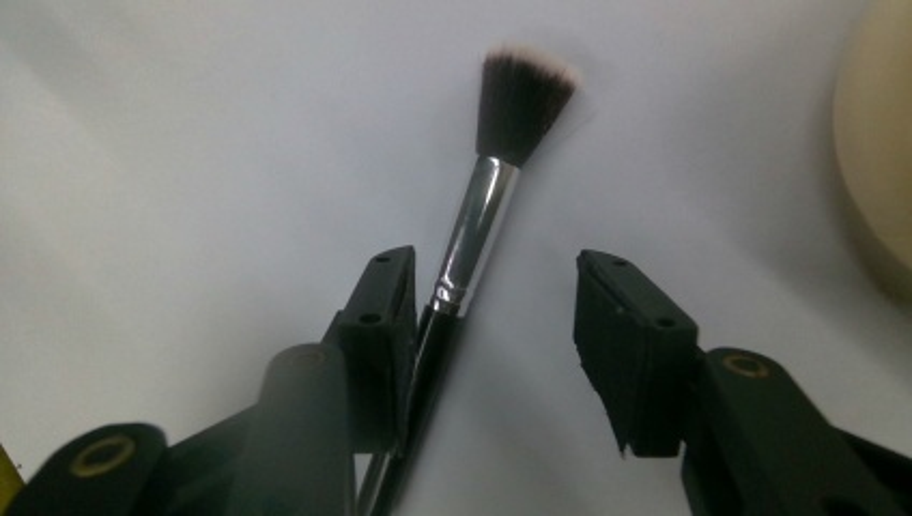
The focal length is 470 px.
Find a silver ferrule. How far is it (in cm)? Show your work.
Pixel: (495, 175)
Endpoints: (446, 312), (500, 160)
Size in pixels = √((500 − 446)² + (312 − 160)²) = 161 px
Real size ≈ 4.6 cm
Depth = focal length × real size / size in pixels = 470 × 4.6 / 161 = 13.4 cm
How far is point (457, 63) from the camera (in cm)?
14.2
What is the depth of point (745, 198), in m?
0.123
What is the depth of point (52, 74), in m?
0.186
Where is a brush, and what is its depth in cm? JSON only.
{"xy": [528, 80], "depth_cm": 12.1}
